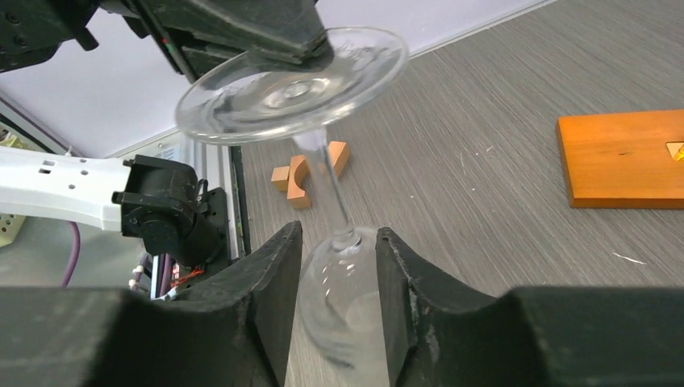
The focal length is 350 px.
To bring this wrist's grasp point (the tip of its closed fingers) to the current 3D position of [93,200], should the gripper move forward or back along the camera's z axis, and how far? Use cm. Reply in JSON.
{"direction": "forward", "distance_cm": 17.6}

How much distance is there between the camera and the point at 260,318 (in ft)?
0.273

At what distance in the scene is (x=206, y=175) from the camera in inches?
22.07

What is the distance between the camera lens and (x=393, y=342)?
10.8cm

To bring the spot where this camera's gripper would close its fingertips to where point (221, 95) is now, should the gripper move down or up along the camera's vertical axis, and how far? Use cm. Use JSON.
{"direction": "up", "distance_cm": 4.8}

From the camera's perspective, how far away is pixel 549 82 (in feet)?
1.580

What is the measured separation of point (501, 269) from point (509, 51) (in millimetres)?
369

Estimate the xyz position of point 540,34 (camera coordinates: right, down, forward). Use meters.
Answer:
(0.311, -0.253, 0.545)

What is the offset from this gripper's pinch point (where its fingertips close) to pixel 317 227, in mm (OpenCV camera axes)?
(-31, 25, 296)

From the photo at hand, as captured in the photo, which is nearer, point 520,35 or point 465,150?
point 465,150

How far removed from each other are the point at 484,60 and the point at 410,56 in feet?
0.427

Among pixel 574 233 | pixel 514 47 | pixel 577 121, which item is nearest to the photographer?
pixel 574 233

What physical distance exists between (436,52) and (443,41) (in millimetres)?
43

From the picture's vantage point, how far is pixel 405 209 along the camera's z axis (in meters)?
0.426

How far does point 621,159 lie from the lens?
36.4 centimetres

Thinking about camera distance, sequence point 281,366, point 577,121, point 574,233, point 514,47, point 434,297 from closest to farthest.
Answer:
point 434,297
point 281,366
point 574,233
point 577,121
point 514,47

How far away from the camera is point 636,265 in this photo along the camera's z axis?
0.321 meters

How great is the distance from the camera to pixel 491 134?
45.7cm

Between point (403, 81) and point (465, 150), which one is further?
point (403, 81)

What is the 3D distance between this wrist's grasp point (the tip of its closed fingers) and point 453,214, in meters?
0.286

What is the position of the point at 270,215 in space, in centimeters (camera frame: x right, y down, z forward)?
(-10.1, 2.9, 47.9)

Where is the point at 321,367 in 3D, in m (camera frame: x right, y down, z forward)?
(-0.022, 0.171, 0.344)

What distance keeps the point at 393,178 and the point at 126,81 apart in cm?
47.5

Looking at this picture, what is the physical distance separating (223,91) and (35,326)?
93 mm

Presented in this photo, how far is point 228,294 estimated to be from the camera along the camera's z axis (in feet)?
0.246

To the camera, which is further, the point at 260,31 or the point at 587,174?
the point at 587,174

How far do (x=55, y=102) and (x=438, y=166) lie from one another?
0.621 metres
